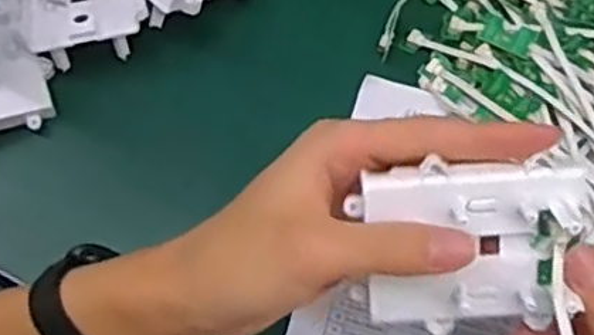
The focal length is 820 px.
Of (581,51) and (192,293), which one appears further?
(581,51)

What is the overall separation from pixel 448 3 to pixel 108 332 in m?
0.268

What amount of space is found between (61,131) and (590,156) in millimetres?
292

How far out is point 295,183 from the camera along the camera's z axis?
12.36 inches

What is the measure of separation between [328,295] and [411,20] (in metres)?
0.168

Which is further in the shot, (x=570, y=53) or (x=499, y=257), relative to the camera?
(x=570, y=53)

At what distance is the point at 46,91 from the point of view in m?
0.463

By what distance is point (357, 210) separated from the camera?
1.013ft

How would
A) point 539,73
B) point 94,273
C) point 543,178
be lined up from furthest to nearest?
point 539,73 → point 94,273 → point 543,178

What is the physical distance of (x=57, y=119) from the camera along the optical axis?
468mm

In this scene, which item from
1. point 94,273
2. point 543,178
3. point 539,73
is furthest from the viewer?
point 539,73

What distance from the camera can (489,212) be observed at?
11.92 inches

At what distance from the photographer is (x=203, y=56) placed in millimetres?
486

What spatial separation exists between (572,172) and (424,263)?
63mm

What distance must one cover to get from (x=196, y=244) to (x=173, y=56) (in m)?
0.187

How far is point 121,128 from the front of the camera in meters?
0.473

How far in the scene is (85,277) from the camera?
338 mm

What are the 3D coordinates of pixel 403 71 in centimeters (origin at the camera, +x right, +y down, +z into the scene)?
(6.0, -5.4, 46.5)

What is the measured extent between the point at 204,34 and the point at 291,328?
0.596ft

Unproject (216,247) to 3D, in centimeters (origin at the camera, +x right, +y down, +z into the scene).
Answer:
(-3.1, 3.1, 31.6)

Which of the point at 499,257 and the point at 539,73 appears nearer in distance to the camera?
the point at 499,257

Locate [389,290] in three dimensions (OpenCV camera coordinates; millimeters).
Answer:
(35, 47, 315)

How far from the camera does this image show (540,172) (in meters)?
0.294
